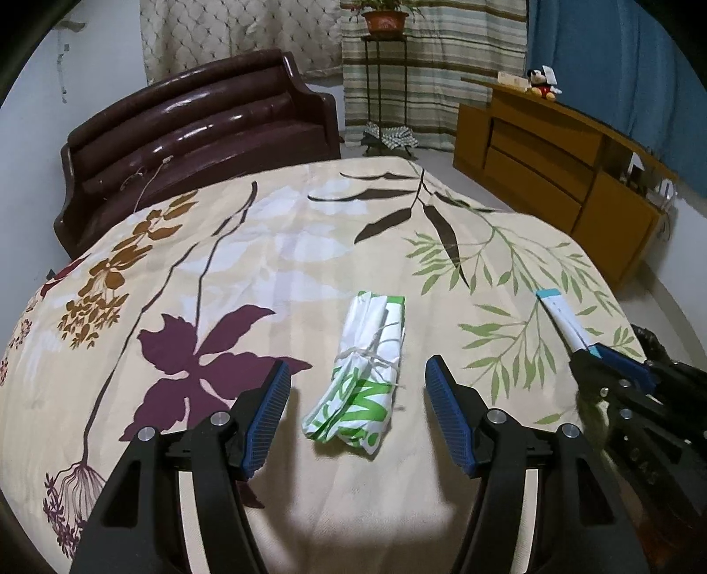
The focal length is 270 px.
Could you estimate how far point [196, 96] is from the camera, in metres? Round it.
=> 1.23 metres
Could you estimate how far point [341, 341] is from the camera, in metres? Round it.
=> 0.13 metres
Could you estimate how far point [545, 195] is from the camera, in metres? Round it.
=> 1.04 metres
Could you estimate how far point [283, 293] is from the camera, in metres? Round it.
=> 0.17 metres
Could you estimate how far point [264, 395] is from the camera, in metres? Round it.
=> 0.09 metres
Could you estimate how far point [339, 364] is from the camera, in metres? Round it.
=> 0.12 metres
